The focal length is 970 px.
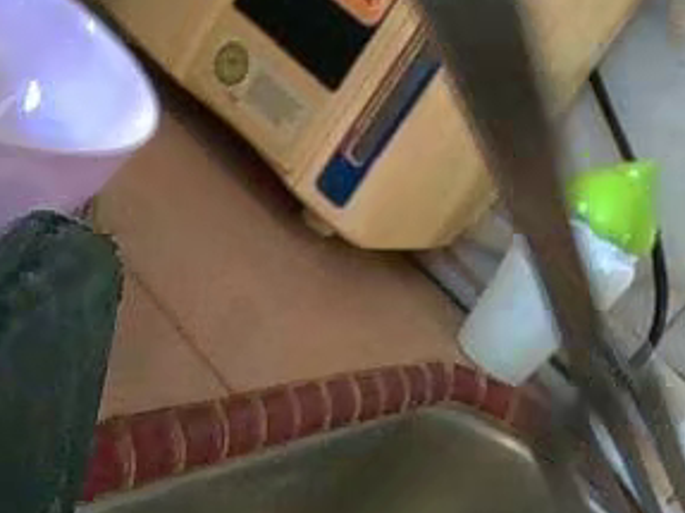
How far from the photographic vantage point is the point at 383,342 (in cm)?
40.5

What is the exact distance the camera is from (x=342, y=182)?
406 millimetres

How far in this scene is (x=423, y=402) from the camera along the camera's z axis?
39.9 cm

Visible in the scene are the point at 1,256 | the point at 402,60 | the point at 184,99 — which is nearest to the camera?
the point at 1,256

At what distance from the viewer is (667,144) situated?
499 mm

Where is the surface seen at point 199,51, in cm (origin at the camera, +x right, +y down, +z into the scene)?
(-6.7, -9.6, 44.1)

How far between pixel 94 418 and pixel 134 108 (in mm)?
180

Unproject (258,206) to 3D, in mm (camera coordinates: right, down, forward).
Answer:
(-38, -23, 437)

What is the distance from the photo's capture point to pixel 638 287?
0.495m

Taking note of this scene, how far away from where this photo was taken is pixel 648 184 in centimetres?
41.8

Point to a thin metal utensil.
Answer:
(495, 75)

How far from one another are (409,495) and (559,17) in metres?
0.211

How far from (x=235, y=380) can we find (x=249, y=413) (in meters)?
0.014

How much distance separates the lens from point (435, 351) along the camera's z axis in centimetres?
43.1

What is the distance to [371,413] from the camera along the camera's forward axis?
366 mm

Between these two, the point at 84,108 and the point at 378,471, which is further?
the point at 378,471

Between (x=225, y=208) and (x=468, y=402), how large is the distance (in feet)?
0.443
